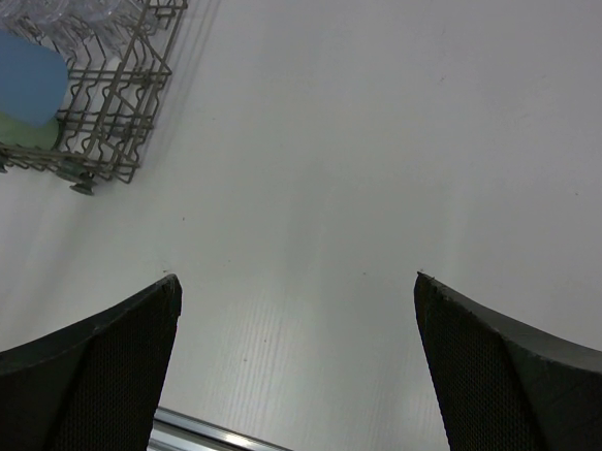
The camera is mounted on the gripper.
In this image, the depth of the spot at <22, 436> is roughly 6.5 centimetres.
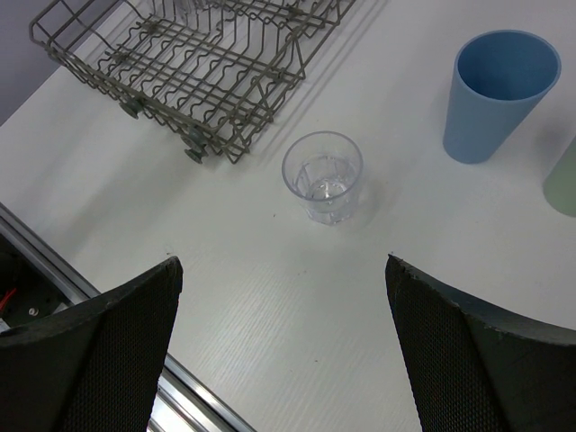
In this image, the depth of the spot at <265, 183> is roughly 46.7 centimetres.
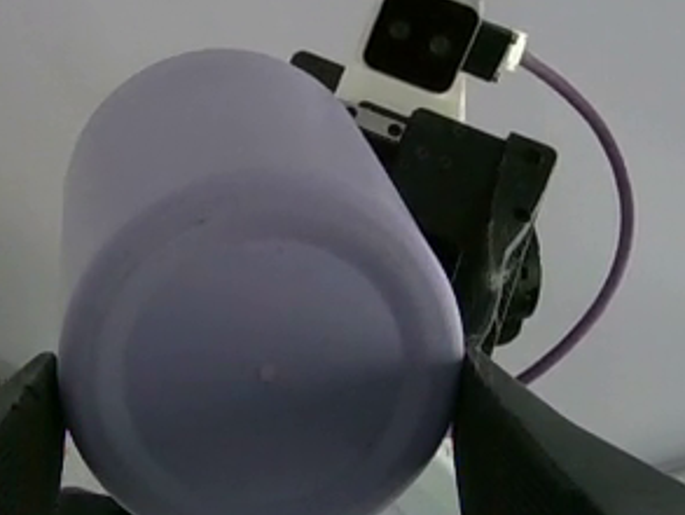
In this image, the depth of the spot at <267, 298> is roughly 12.9 centimetres.
